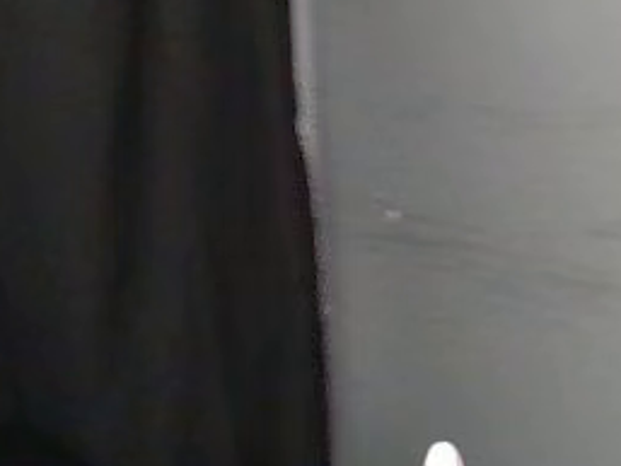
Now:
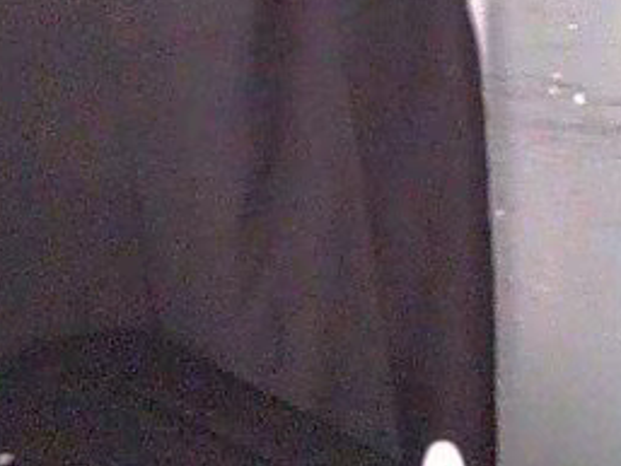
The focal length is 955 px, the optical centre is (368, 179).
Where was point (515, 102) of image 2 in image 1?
[340, 215]
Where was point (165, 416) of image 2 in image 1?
out of view
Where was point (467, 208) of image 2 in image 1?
[301, 307]
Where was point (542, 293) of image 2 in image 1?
[369, 379]
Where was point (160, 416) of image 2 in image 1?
out of view
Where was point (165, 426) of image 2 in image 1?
out of view
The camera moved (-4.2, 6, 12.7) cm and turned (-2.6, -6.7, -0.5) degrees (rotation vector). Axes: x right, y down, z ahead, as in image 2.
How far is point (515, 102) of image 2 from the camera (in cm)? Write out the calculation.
Same point in image 1: (340, 215)
Lens distortion: small
Without the rotation = (340, 215) rotated by (2.6, 6.7, 0.5) degrees = (452, 172)
Parallax in y = 172 - 102 = 70 px
Pixels from centre = 172 - 179 = -7 px
Depth = (focal length × move down - pixels from centre × move ahead) / parallax = (955 × 6 - (-7) × 12.7) / 70 = (5730 - (-88.9)) / 70 = 5818.9 / 70 = 83.1 cm
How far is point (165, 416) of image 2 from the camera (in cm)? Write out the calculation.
Same point in image 1: out of view, so can't triangulate
Depth ≈ 65.8 cm
